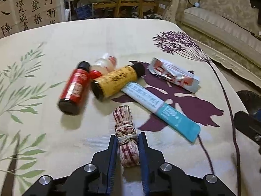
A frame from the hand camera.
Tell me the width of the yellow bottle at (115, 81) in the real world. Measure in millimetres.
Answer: approx. 22 mm
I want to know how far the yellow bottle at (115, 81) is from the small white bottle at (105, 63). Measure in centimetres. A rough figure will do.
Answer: approx. 3 cm
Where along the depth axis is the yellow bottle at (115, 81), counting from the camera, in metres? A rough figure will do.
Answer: approx. 0.15 m
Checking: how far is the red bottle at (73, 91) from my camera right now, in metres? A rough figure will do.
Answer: approx. 0.14 m
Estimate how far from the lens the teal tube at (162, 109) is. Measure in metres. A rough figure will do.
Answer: approx. 0.15 m
